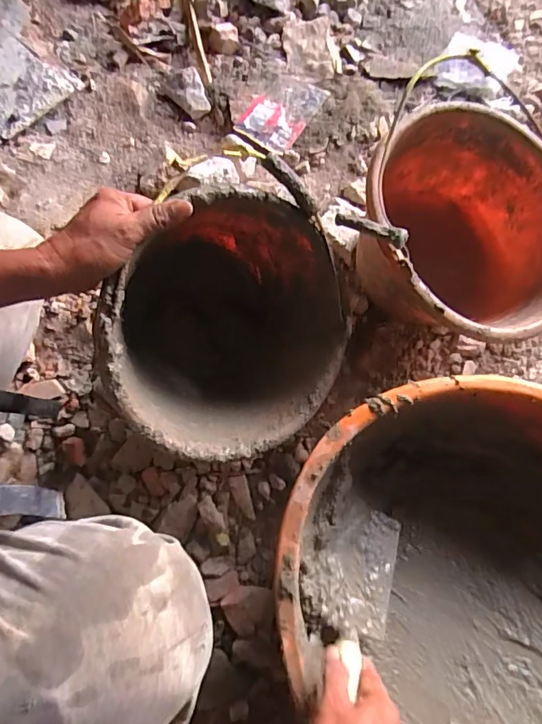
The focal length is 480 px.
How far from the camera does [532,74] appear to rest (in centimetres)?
80.5

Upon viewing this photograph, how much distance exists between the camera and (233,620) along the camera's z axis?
615 mm

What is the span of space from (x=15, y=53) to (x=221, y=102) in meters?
0.347

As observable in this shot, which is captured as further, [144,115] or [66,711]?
[144,115]

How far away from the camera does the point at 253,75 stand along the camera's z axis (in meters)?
0.826

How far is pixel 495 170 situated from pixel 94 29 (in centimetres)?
73.7

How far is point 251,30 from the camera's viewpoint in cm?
84.7

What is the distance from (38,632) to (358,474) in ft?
1.336

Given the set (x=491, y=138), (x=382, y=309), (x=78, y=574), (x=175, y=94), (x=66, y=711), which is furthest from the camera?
(x=175, y=94)

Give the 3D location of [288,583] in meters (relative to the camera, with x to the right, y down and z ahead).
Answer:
(0.018, 0.216, 0.492)

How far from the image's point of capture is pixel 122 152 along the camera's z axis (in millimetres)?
805

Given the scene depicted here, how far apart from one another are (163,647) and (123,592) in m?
0.040

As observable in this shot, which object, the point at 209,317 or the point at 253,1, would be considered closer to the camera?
the point at 209,317

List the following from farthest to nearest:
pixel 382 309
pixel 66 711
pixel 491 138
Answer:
1. pixel 382 309
2. pixel 491 138
3. pixel 66 711

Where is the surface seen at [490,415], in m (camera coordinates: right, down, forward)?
(0.273, 0.065, 0.600)

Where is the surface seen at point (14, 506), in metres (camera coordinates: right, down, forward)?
(-0.206, 0.114, 0.402)

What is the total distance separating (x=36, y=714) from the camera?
0.274m

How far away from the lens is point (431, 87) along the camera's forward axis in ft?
2.677

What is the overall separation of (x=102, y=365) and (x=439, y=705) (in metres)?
0.510

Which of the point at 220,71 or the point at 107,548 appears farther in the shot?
the point at 220,71

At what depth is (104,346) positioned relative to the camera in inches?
17.64

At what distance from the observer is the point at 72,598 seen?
0.297 metres

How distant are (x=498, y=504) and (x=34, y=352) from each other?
2.222ft
